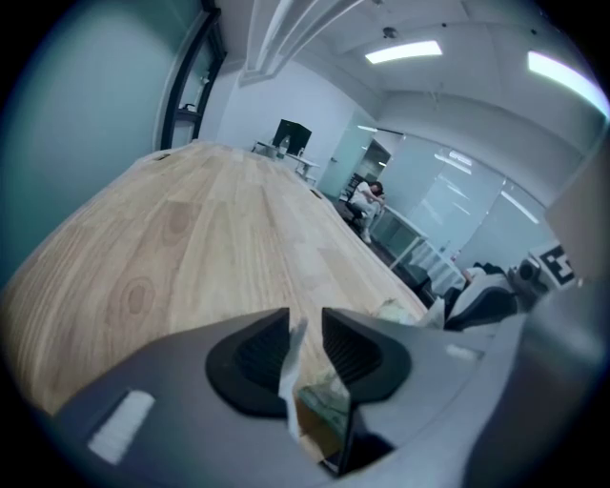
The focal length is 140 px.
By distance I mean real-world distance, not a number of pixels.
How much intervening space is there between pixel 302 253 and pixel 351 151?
4332 mm

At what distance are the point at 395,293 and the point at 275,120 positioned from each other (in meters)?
3.51

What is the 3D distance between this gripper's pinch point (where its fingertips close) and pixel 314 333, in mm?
74

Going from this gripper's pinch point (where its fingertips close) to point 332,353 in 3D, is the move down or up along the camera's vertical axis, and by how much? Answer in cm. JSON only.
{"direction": "down", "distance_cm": 2.7}

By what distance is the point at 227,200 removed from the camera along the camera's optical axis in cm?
30.6

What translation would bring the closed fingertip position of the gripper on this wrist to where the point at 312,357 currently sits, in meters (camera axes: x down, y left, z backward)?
(0.075, 0.002, -0.019)

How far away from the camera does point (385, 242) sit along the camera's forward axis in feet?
9.85

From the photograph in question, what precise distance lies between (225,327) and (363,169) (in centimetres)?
481.7

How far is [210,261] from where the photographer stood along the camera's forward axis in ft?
0.56

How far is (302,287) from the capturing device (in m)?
0.20

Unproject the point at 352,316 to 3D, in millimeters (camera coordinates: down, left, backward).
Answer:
(51, -30, -85)

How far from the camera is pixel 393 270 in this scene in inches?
88.23

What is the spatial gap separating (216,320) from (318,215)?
16.07 inches

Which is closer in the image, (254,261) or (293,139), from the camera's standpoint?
(254,261)

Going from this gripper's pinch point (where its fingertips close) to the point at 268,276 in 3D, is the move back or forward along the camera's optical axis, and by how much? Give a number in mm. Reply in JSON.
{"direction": "forward", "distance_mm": 85}

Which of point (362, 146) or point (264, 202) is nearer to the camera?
point (264, 202)

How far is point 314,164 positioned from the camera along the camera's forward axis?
2445 mm

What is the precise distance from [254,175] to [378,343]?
631mm

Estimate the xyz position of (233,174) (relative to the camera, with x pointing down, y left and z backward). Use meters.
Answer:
(-0.231, 0.261, -0.461)

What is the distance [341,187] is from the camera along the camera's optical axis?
4201 millimetres

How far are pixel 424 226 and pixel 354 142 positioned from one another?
285.7 cm

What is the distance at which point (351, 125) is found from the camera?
3112 mm

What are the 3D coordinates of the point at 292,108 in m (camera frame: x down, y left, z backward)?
(-2.786, 0.304, -2.425)

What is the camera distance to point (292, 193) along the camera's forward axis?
55.1 cm

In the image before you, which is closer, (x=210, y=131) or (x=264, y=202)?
(x=264, y=202)

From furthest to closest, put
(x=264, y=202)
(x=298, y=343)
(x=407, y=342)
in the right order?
(x=264, y=202)
(x=298, y=343)
(x=407, y=342)

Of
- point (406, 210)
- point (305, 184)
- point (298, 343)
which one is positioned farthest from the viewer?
point (406, 210)
